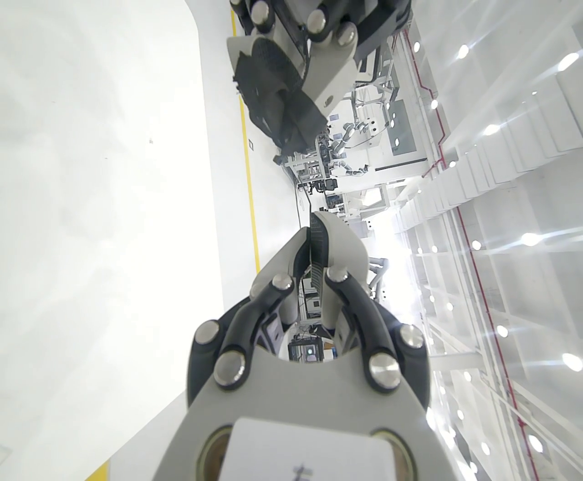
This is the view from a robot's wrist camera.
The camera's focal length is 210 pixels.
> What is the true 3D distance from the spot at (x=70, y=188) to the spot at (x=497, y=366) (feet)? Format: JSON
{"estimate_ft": 22.1}
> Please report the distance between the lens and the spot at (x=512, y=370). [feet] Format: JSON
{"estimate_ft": 13.6}
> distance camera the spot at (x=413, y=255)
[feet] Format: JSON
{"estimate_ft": 21.2}
